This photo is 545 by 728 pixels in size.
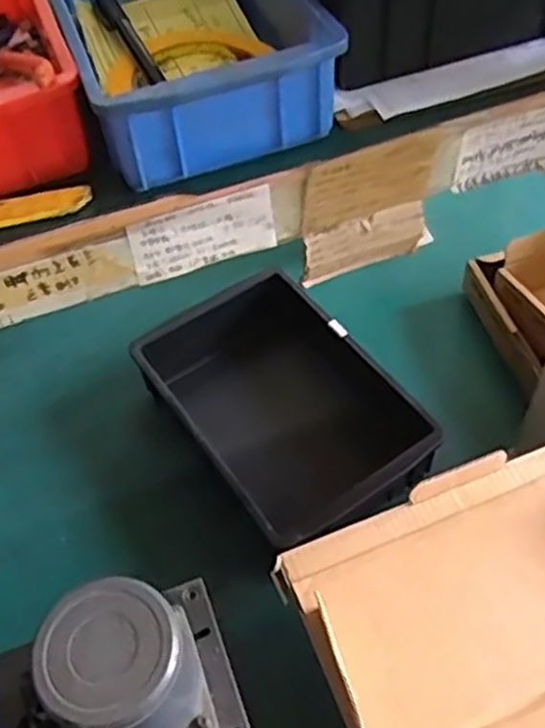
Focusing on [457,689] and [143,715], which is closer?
[143,715]

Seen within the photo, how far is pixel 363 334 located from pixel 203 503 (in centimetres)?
28.4

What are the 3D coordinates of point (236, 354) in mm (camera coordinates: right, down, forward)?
(-40, -10, 834)

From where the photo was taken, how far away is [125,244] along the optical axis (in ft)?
1.367

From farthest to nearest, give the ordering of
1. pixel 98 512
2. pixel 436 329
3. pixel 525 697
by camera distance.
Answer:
1. pixel 436 329
2. pixel 98 512
3. pixel 525 697

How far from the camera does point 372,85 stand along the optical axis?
0.434 metres

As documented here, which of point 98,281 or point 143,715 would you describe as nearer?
point 143,715

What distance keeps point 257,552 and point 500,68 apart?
484mm

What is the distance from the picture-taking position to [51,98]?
0.376m

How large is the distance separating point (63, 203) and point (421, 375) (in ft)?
1.871

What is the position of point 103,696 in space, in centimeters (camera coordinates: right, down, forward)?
(-8.3, 16.3, 37.3)

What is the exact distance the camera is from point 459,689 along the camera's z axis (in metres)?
0.568

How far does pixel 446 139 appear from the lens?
441mm

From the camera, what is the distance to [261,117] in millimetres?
394

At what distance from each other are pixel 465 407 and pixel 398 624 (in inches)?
13.37

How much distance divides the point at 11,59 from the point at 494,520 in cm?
49.1

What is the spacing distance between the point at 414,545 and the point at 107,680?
315mm

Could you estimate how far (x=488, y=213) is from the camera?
3.221 feet

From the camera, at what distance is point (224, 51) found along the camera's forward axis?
458 mm

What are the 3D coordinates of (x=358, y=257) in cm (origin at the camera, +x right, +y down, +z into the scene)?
(5.7, -7.1, 50.3)

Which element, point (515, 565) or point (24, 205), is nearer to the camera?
point (24, 205)

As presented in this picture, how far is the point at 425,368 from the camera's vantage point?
881mm

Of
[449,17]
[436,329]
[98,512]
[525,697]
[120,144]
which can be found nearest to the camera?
[120,144]
